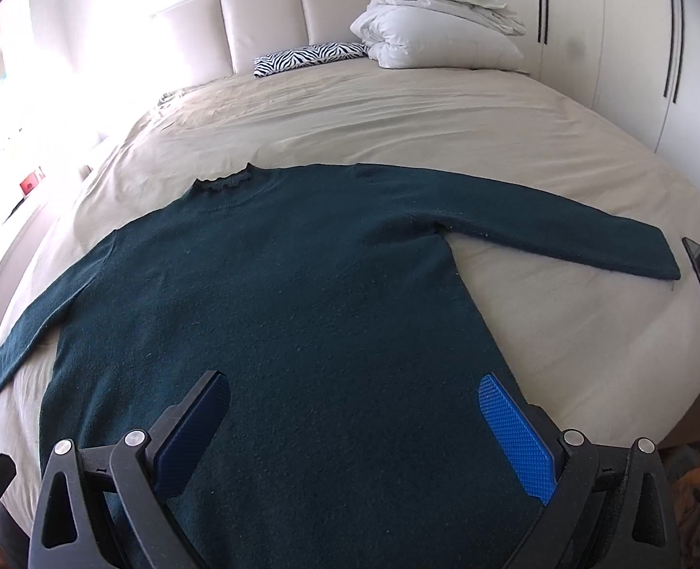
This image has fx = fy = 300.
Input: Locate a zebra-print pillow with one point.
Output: (308, 56)
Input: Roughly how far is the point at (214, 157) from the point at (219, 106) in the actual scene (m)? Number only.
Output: 0.602
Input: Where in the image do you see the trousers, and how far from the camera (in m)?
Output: no trousers in view
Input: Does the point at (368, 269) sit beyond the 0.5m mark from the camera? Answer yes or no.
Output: no
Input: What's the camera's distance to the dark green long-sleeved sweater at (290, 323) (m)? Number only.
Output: 0.251
